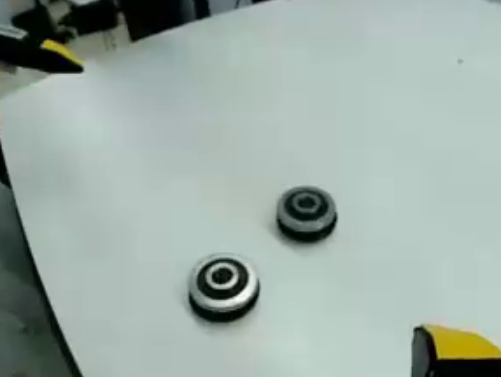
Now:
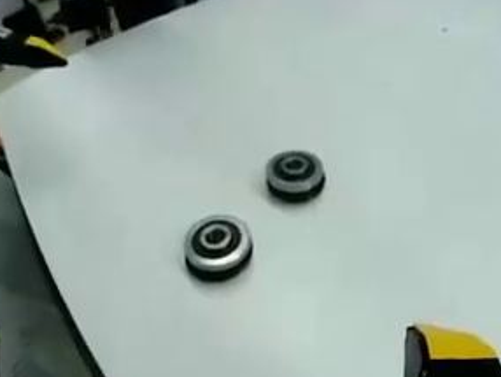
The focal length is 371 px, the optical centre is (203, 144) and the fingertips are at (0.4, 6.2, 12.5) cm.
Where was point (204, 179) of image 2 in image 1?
[210, 210]
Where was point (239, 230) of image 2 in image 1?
[246, 270]
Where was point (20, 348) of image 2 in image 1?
[13, 365]
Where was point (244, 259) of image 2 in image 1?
[251, 300]
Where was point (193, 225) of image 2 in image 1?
[199, 262]
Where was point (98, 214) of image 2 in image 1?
[100, 237]
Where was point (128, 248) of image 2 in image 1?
[129, 278]
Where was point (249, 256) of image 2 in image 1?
[256, 297]
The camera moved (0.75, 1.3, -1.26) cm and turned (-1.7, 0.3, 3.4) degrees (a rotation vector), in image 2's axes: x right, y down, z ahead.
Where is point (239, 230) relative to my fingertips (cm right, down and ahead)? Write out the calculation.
In image 1: (246, 270)
Lens distortion: too large to triangulate
Estimated depth ≈ 22.8 cm
Right of the camera = (x − centre x) × depth / focal length = (239 − 203) × 22.8 / 371 = 2.2 cm
Down from the camera = (y − centre y) × depth / focal length = (230 − 144) × 22.8 / 371 = 5.3 cm
From the fingertips = (right, down, depth) − fingertips = (2.2, 5.3, 22.8) − (0.4, 6.2, 12.5) = (1.8, -0.9, 10.3) cm
Between the fingers? no
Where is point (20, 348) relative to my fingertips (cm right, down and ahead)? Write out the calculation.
In image 1: (13, 365)
Lens distortion: too large to triangulate
Estimated depth ≈ 18.8 cm
Right of the camera ≈ -11.6 cm
Down from the camera ≈ 12.9 cm
From the fingertips = (right, down, depth) − fingertips = (-11.6, 12.9, 18.8) − (0.4, 6.2, 12.5) = (-12.0, 6.7, 6.3) cm
Between the fingers? no
